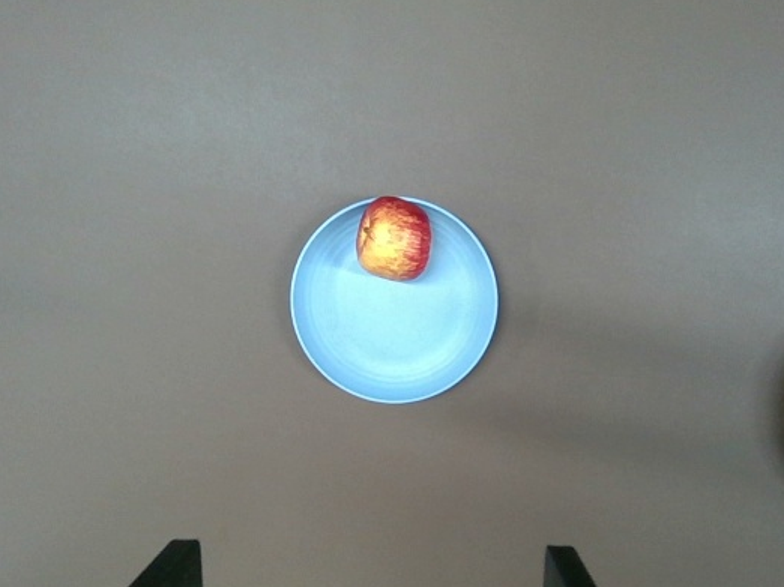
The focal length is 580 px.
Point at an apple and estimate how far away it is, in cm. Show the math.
Position in the image: (394, 240)
Opposite edges: (386, 279), (402, 201)
Apparent size = sqrt((402 - 386)^2 + (279 - 201)^2) = 80 px
True size ≈ 7.0 cm
Distance = focal length * true size / apparent size = 580 * 7.0 / 80 = 50.8 cm
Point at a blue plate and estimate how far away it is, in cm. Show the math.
Position in the image: (394, 341)
Opposite edges: (292, 301), (497, 301)
Apparent size = 497 - 292 = 205 px
True size ≈ 20.3 cm
Distance = focal length * true size / apparent size = 580 * 20.3 / 205 = 57.4 cm
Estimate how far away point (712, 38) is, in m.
0.527
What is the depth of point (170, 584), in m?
0.130
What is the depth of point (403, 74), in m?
0.543
